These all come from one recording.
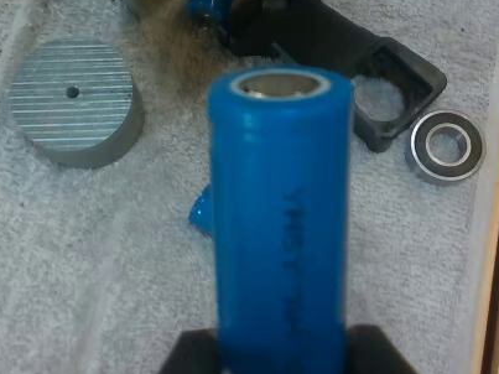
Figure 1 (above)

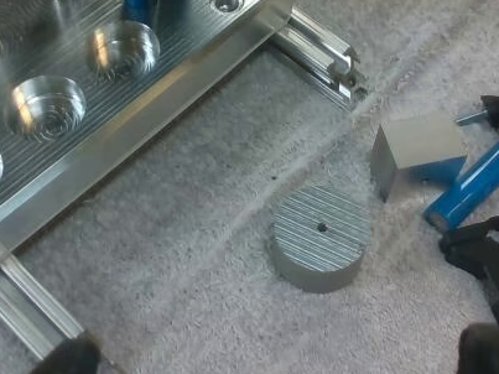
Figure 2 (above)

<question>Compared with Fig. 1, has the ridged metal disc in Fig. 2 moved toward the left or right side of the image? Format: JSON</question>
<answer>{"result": "right"}</answer>
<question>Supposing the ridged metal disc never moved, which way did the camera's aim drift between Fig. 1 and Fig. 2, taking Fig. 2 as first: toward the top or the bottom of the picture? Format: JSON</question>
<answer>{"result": "the bottom"}</answer>
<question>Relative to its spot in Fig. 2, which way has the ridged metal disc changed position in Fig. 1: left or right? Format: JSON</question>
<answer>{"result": "left"}</answer>
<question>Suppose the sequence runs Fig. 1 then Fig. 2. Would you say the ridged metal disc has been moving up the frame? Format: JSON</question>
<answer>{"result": "no"}</answer>
